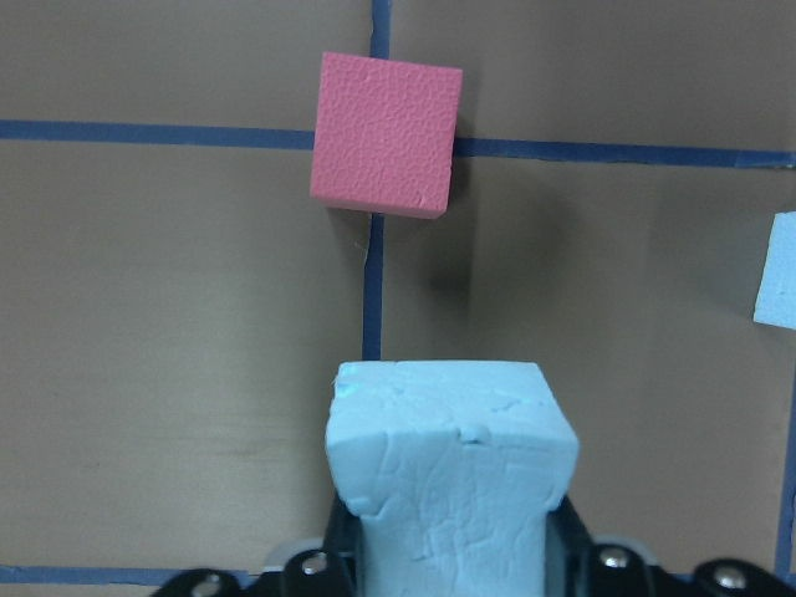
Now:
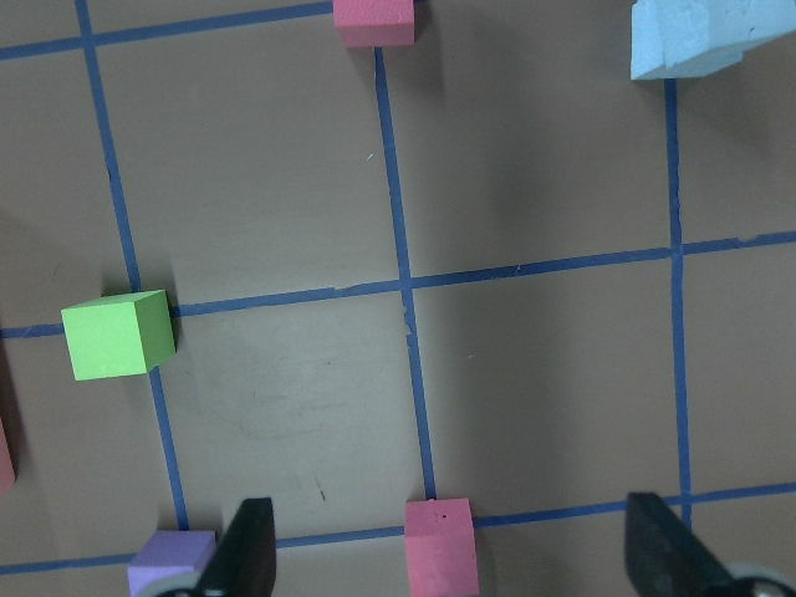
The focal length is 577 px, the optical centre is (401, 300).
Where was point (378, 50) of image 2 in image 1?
[378, 219]
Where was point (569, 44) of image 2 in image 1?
[669, 254]
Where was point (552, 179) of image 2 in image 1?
[617, 449]
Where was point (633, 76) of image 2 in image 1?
[758, 317]
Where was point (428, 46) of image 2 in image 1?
[456, 225]
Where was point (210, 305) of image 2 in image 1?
[46, 568]
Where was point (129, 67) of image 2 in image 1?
out of view
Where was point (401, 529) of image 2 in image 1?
out of view
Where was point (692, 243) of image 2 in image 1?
out of view
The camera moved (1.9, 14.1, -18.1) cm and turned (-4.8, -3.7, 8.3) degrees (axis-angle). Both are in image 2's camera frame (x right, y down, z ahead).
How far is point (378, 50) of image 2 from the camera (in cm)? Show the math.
Match in image 1: (378, 219)
Lens distortion: small
Corrected for the turn = (378, 219) rotated by (4.8, 3.7, -8.3) degrees = (400, 171)
Shift in y = 171 - 50 = 121 px
Pixels from centre = 171 - 300 = -129 px
Depth = (focal length × move down - pixels from centre × move ahead) / shift = (577 × 14.1 - (-129) × (-18.1)) / 121 = (8135.7 - 2334.9) / 121 = 5800.8 / 121 = 47.9 cm
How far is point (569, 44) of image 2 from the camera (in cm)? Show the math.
Match in image 1: (669, 254)
Lens distortion: small
Corrected for the turn = (669, 254) rotated by (4.8, 3.7, -8.3) degrees = (706, 160)
Shift in x = 706 - 569 = 137 px
Pixels from centre = 706 - 401 = 305 px
Depth = (focal length × move right - pixels from centre × move ahead) / shift = (577 × 1.9 - 305 × (-18.1)) / 137 = (1096.3 - (-5520.5)) / 137 = 6616.8 / 137 = 48.3 cm
